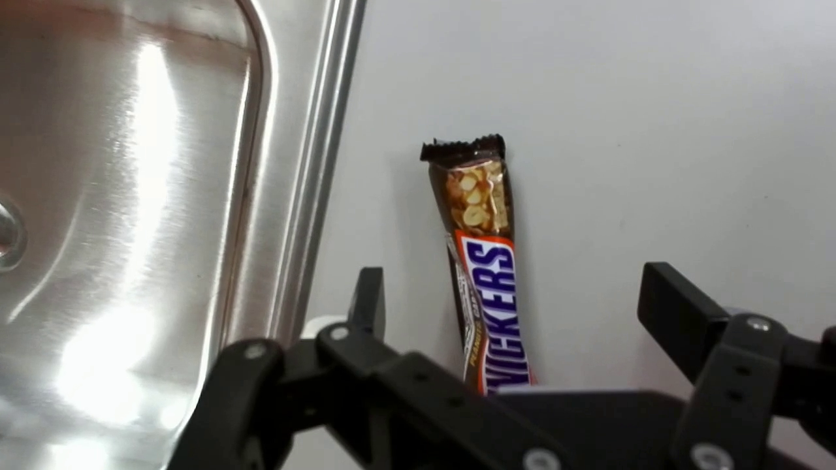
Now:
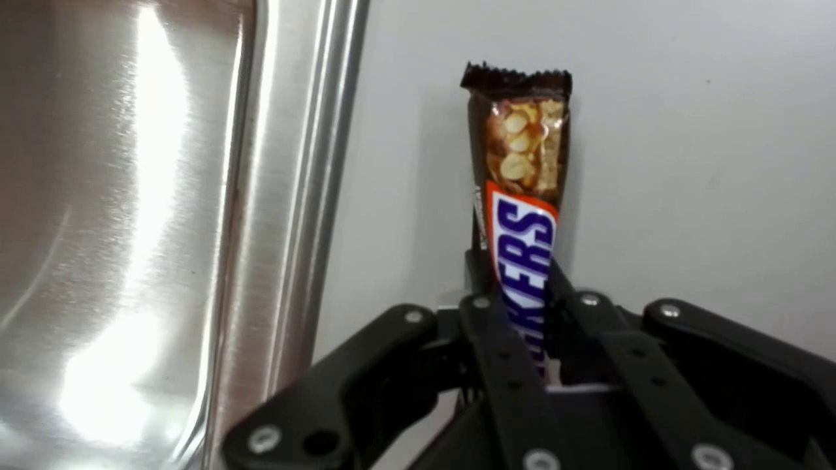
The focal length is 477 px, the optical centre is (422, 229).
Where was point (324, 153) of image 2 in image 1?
[312, 192]
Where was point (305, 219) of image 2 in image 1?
[295, 244]
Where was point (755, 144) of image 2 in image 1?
[653, 198]
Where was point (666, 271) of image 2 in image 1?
[583, 294]
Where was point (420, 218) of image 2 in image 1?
[388, 246]
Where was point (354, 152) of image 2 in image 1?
[336, 192]
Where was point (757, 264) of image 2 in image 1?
hidden
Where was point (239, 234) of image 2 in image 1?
[241, 253]
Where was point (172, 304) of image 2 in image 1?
[184, 307]
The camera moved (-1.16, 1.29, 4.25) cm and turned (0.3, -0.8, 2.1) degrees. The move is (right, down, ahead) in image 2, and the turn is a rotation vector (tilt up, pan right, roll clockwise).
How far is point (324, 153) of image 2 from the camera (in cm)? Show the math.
Match in image 1: (312, 192)
Lens distortion: small
Without the rotation = (312, 192) rotated by (-0.3, 0.8, -2.1) degrees = (318, 199)
Disparity in y = 199 - 153 = 46 px
Pixels from centre = 199 - 229 = -30 px
Depth = (focal length * move down - pixels from centre * move ahead) / disparity = (477 * 1.29 - (-30) * 4.25) / 46 = (615.33 - (-127.5)) / 46 = 742.83 / 46 = 16.1 cm
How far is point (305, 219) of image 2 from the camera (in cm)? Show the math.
Match in image 1: (295, 244)
Lens distortion: small
Without the rotation = (295, 244) rotated by (-0.3, 0.8, -2.1) degrees = (303, 251)
Disparity in y = 251 - 219 = 32 px
Pixels from centre = 251 - 229 = 22 px
Depth = (focal length * move down - pixels from centre * move ahead) / disparity = (477 * 1.29 - 22 * 4.25) / 32 = (615.33 - 93.5) / 32 = 521.83 / 32 = 16.3 cm
